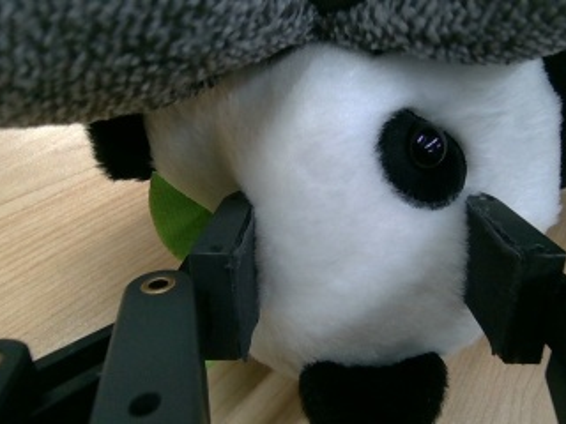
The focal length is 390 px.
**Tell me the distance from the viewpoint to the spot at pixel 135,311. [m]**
0.063 m.

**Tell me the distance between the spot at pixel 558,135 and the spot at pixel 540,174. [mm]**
14 mm.

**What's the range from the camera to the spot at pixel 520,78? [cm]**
8.1 cm.

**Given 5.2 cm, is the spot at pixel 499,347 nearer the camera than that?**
No.

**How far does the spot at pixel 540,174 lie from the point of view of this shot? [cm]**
8.9 cm.

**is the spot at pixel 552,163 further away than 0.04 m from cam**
Yes.

